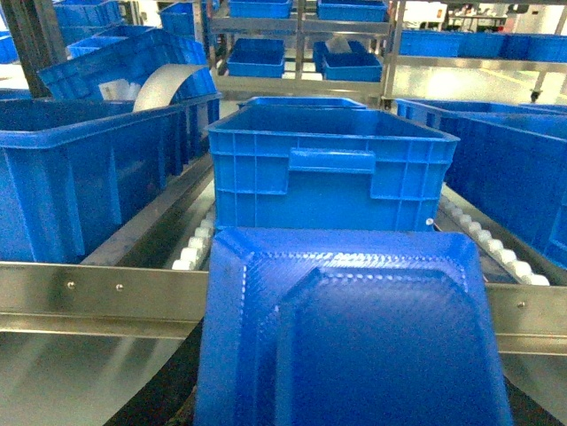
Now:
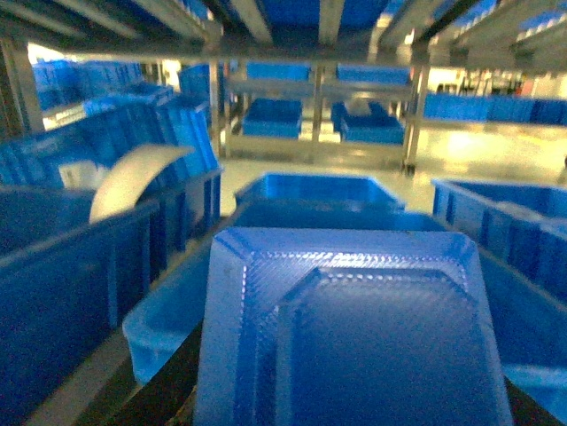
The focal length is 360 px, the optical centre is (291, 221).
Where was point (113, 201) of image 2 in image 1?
[152, 102]
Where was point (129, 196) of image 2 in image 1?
[163, 99]
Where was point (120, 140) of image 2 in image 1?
[148, 61]
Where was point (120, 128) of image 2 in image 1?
[146, 50]
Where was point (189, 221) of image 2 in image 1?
[199, 132]
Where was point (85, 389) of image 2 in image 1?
[161, 207]
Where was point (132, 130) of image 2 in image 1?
[156, 53]
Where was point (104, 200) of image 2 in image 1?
[144, 101]
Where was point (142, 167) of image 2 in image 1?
[169, 78]
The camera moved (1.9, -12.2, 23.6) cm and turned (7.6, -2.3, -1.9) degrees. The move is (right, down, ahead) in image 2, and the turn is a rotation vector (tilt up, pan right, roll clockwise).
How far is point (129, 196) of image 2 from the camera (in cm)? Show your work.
Same point in image 1: (163, 99)
Lens distortion: small
With the camera's turn undone = (163, 99) rotated by (-7.6, 2.3, 1.9) degrees = (186, 148)
Parallax in x = 186 − 129 = 57 px
Pixels from centre = 186 − 291 = -105 px
Depth = (focal length × move right − pixels from centre × move ahead) ÷ parallax = (360 × 1.9 − (-105) × 23.6) ÷ 57 = (684 − (-2478)) ÷ 57 = 3162 ÷ 57 = 55.5 cm
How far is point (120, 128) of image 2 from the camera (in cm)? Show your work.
Same point in image 1: (146, 50)
Lens distortion: small
With the camera's turn undone = (146, 50) rotated by (-7.6, 2.3, 1.9) degrees = (174, 103)
Parallax in x = 174 − 120 = 54 px
Pixels from centre = 174 − 291 = -117 px
Depth = (focal length × move right − pixels from centre × move ahead) ÷ parallax = (360 × 1.9 − (-117) × 23.6) ÷ 54 = (684 − (-2761.2)) ÷ 54 = 3445.2 ÷ 54 = 63.8 cm
